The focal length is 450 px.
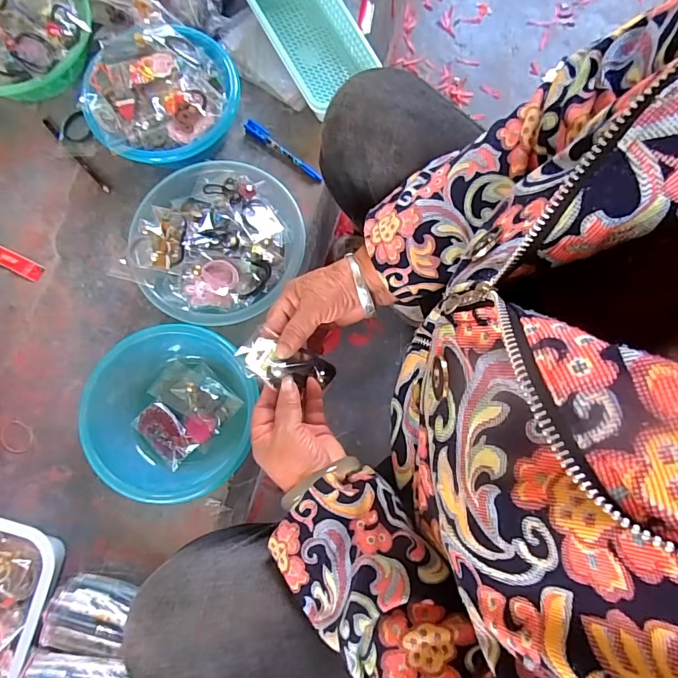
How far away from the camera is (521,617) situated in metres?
0.19

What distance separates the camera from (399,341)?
86.0cm

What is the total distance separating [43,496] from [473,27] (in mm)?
1235

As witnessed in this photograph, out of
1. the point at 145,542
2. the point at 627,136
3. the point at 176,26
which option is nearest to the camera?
the point at 627,136

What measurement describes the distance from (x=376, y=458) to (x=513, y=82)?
856 mm

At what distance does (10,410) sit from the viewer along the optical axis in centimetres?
67.3

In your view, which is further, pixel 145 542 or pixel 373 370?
pixel 373 370

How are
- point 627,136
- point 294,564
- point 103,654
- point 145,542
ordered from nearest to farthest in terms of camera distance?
point 627,136, point 294,564, point 103,654, point 145,542

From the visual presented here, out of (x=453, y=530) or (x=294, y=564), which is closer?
(x=453, y=530)

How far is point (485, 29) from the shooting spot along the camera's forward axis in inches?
40.33

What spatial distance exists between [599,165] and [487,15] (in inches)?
44.90

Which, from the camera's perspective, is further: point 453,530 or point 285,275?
point 285,275

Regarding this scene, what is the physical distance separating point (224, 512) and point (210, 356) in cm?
22.1

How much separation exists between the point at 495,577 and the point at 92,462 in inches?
21.05

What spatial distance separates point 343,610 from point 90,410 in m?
0.45

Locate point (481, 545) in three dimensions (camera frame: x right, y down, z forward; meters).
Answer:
(0.066, 0.096, 0.202)

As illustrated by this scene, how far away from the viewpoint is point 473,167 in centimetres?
36.8

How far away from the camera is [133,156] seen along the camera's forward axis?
683 mm

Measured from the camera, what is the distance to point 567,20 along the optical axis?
1.01 m

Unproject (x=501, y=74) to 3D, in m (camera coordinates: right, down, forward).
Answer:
(0.358, -0.577, 0.990)

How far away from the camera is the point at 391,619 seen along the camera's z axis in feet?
0.96

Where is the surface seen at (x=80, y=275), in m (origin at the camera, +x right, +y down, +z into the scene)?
(-0.394, -0.096, 0.718)

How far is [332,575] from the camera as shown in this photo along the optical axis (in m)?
0.33
